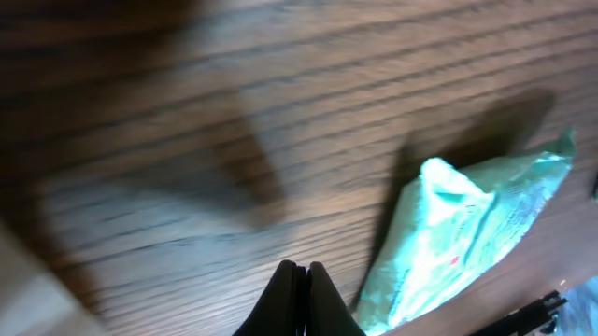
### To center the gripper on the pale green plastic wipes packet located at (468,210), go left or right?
I'm going with right.

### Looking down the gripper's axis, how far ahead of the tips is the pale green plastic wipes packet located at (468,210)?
1.6cm forward.

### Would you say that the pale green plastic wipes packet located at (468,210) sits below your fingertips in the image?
No.

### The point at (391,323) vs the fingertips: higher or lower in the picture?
In the picture, the point at (391,323) appears lower than the fingertips.

